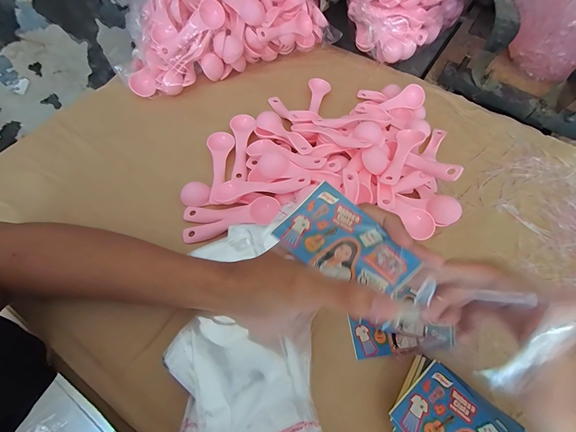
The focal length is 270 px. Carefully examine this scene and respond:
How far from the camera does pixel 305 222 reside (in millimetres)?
201

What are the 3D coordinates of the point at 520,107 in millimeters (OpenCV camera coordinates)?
(384, -179, 434)

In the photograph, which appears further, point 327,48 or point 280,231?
point 327,48

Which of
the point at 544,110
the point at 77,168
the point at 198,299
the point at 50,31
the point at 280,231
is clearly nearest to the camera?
the point at 280,231

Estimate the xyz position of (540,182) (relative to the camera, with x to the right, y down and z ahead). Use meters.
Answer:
(0.352, -0.047, 0.366)

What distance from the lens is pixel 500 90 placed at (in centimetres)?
44.2

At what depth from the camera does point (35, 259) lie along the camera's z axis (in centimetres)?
22.4

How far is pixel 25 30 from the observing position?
0.676 meters

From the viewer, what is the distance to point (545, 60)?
1.476 feet

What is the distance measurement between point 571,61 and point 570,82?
0.147 feet

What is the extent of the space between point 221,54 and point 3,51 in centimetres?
65.8

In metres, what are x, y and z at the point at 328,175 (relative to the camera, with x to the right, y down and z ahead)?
(0.046, -0.046, 0.305)

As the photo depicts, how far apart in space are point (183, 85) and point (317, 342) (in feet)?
1.310

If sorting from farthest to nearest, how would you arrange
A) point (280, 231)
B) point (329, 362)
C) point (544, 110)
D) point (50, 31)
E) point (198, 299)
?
point (50, 31)
point (544, 110)
point (329, 362)
point (198, 299)
point (280, 231)

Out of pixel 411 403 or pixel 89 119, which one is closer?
pixel 411 403

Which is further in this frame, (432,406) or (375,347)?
(375,347)

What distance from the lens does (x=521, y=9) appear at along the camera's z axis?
42.9 centimetres

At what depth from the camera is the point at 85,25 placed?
2.479 ft

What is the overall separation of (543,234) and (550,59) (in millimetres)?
329

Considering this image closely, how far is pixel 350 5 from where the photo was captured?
0.469m

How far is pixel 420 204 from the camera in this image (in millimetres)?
317

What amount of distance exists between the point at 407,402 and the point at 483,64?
545mm

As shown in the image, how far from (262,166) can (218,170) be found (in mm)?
58
